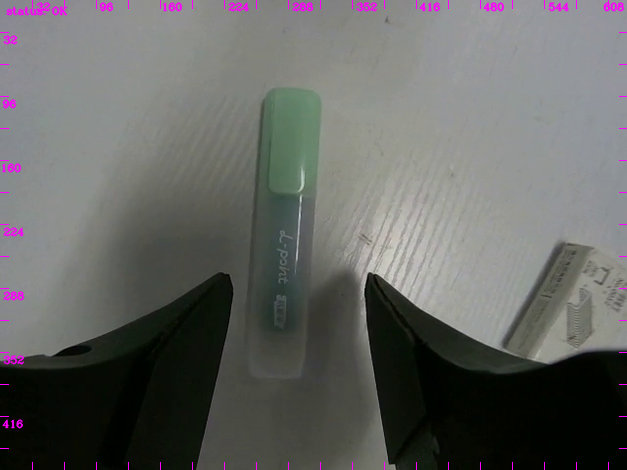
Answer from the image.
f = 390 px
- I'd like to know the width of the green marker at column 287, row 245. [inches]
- I'd put it at 1.0 inches.
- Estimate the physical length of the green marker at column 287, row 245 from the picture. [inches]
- Somewhere around 4.7 inches.
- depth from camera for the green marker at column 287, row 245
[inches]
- Close to 6.1 inches.
